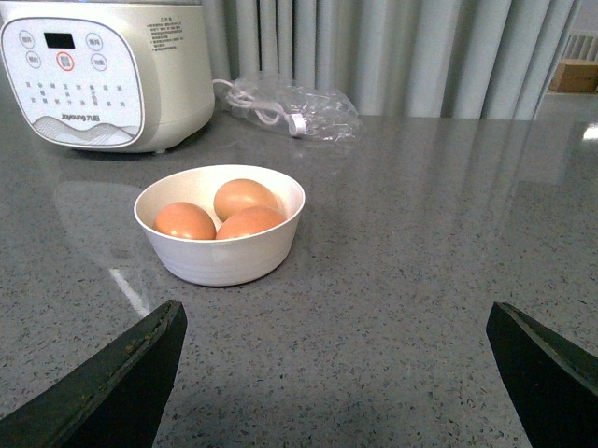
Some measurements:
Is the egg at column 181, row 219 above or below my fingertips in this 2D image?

above

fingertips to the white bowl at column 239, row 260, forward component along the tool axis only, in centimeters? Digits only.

11.6

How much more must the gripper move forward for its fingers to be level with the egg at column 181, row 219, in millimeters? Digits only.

142

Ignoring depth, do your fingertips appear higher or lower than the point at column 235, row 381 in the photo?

higher

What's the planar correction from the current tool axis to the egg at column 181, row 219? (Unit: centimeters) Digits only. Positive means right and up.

[-8.7, -5.0]

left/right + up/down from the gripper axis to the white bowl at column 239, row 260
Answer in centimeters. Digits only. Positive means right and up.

[-4.6, -6.4]

